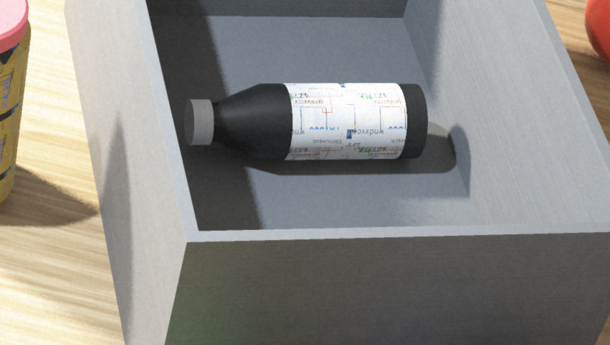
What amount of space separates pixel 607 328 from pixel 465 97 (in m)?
0.19

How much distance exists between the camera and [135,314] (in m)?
1.09

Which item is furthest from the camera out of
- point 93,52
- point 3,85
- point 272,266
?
point 93,52

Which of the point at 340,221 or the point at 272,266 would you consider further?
the point at 340,221

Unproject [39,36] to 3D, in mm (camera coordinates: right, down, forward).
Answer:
(-185, -95, 1301)

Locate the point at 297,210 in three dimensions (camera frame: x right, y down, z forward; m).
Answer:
(-0.005, 0.025, 1.224)

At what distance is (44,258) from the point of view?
115.6 cm

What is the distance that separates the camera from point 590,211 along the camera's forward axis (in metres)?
1.08

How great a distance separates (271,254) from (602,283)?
0.20 m

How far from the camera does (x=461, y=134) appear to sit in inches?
50.26

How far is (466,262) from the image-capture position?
1.01 meters

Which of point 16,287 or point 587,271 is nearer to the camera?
point 587,271

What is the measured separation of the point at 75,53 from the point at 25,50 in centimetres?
18.3

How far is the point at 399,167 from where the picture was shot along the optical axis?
4.175ft

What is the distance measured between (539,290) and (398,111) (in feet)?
0.77

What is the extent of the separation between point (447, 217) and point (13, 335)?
0.31 meters

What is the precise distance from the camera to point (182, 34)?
4.357ft

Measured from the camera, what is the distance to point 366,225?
1.23 metres

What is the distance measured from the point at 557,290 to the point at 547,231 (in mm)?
52

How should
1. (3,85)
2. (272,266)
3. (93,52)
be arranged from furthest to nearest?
(93,52) > (3,85) > (272,266)

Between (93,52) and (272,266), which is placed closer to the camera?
(272,266)

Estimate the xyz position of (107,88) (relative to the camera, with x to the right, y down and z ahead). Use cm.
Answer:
(-12.3, -5.3, 116.3)

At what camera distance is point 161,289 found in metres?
1.01
